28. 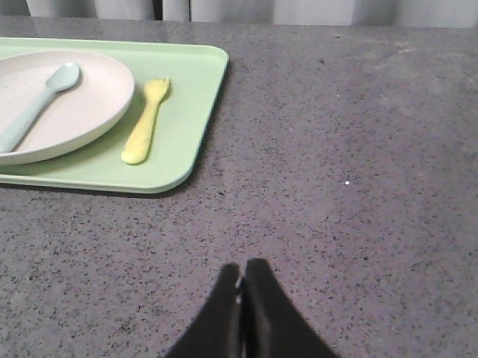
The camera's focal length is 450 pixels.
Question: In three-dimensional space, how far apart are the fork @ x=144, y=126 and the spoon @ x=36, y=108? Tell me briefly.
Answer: About 11.4 centimetres apart.

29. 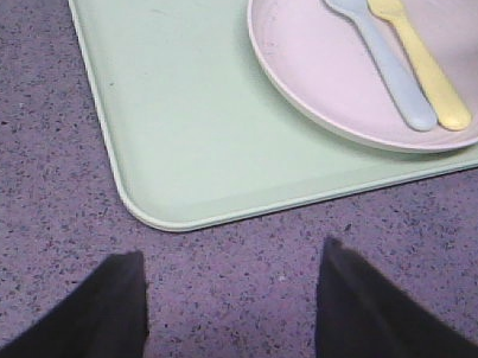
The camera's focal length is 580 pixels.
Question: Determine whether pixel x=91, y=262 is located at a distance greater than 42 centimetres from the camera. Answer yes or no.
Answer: no

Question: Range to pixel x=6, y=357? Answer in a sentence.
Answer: I'd estimate 7.8 centimetres.

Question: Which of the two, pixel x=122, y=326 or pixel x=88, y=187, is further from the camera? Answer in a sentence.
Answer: My answer is pixel x=88, y=187.

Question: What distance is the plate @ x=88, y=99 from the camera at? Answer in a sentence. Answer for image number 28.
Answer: It's about 48.6 centimetres away.

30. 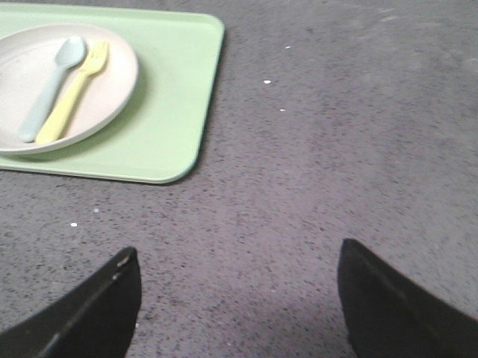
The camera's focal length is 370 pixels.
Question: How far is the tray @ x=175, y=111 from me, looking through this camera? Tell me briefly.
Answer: About 39.7 centimetres.

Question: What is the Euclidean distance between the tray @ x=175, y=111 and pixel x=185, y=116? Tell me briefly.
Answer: Best guess: 1.3 centimetres.

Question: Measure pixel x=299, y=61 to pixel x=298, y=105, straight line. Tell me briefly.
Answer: Estimated: 7.5 centimetres.

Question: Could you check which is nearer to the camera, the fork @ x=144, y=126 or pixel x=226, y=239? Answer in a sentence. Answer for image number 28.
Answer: Pixel x=226, y=239 is closest.

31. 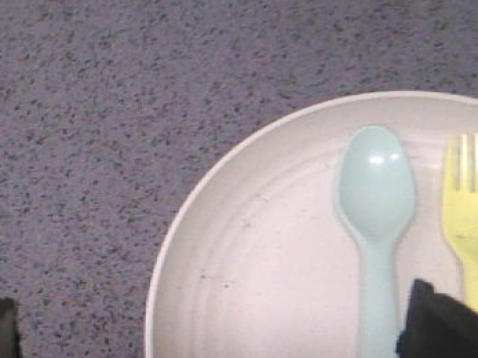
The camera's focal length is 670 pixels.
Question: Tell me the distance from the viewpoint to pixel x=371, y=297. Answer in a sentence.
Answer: I'd say 27.2 centimetres.

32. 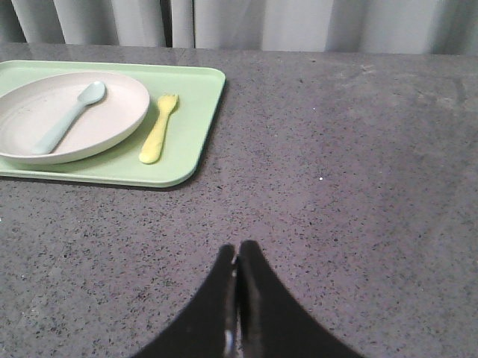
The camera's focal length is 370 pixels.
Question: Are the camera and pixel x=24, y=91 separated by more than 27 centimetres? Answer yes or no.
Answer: yes

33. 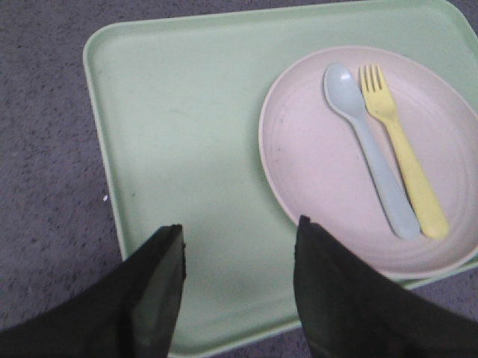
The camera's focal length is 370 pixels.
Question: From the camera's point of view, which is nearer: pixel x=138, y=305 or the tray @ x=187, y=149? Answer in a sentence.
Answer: That would be pixel x=138, y=305.

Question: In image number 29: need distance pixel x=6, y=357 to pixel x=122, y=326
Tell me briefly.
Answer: Just about 2.4 centimetres.

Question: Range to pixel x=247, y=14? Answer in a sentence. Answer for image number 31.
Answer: I'd say 36.2 centimetres.

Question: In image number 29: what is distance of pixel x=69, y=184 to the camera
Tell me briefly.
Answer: Maybe 33.3 centimetres.

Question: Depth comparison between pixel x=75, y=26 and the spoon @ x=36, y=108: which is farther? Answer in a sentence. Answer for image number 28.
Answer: Pixel x=75, y=26 is further.

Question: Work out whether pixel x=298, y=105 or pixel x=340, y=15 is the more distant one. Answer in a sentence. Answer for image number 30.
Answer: Pixel x=340, y=15 is farther.

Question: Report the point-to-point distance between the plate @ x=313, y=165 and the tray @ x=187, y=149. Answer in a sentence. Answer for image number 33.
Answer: I'd say 10.2 centimetres.

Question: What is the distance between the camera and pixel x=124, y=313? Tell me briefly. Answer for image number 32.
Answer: Around 27.5 centimetres.

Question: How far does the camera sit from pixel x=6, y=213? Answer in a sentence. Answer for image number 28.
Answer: The camera is 36.6 centimetres from pixel x=6, y=213.

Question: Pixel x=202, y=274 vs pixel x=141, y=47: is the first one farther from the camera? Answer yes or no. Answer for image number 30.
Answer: no

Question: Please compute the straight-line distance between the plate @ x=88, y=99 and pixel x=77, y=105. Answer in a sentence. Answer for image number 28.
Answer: That's roughly 1.5 centimetres.

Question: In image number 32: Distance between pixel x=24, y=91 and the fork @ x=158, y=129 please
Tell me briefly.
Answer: Straight line: 20.1 centimetres.

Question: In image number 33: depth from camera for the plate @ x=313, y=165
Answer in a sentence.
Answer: Its depth is about 29.5 centimetres.

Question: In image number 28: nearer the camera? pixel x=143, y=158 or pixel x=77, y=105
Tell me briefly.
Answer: Pixel x=143, y=158, it seems.

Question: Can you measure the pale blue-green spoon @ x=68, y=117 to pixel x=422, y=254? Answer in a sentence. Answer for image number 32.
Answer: That's roughly 41.7 centimetres.

